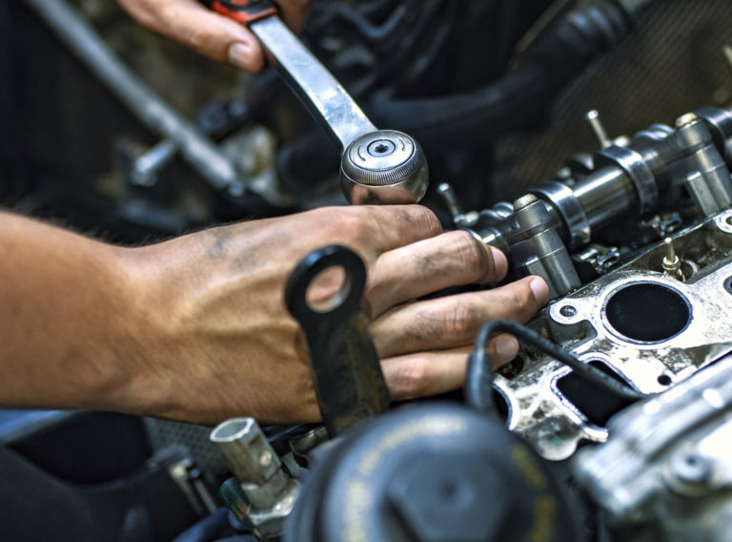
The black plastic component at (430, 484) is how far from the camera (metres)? About 0.331 metres.
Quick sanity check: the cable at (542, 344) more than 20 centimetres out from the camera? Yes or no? Yes.
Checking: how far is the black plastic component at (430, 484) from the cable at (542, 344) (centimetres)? About 11.2 centimetres.
